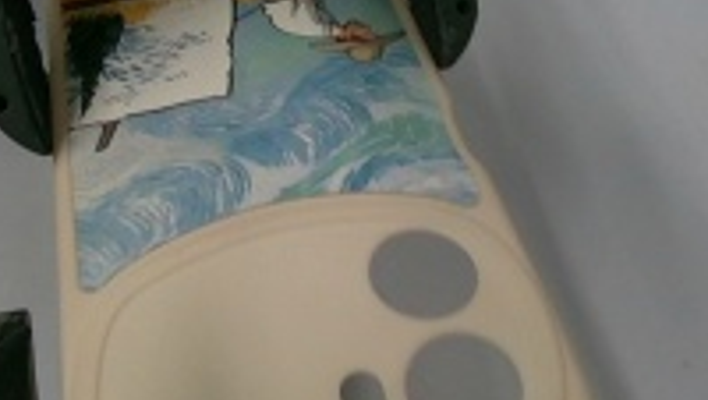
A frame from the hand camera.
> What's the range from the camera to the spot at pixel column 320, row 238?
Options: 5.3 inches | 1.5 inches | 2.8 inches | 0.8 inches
5.3 inches
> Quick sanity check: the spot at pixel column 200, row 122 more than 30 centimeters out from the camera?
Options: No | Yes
No
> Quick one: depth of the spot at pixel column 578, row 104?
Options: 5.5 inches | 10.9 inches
10.9 inches
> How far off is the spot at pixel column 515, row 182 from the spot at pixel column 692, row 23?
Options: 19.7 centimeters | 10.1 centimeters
10.1 centimeters
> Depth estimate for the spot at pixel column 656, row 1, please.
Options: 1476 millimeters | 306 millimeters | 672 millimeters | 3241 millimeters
306 millimeters
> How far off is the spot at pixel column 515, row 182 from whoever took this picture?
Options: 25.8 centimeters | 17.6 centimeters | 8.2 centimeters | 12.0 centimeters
25.8 centimeters
